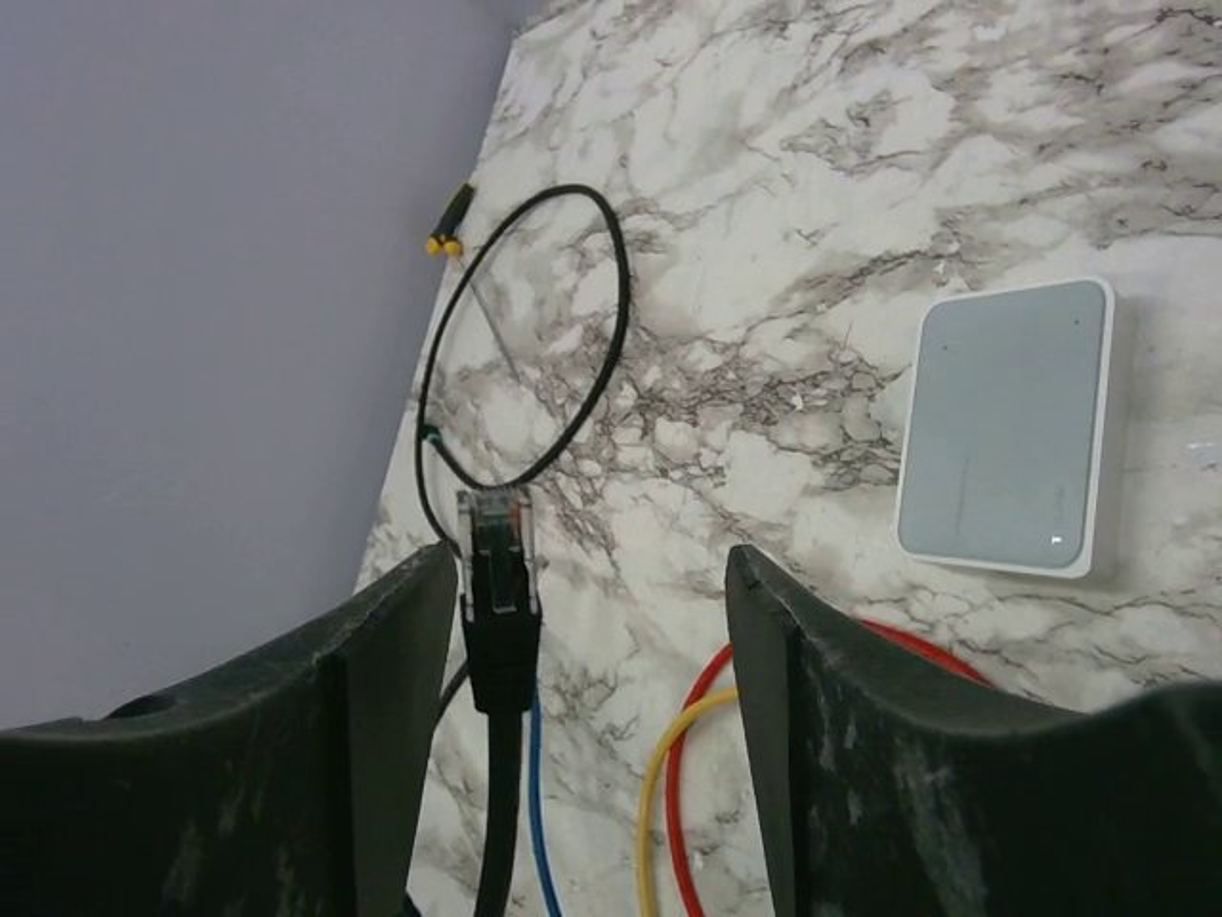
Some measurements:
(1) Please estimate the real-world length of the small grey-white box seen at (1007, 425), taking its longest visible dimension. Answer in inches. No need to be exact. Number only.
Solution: 4
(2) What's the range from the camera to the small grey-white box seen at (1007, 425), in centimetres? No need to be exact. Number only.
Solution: 26
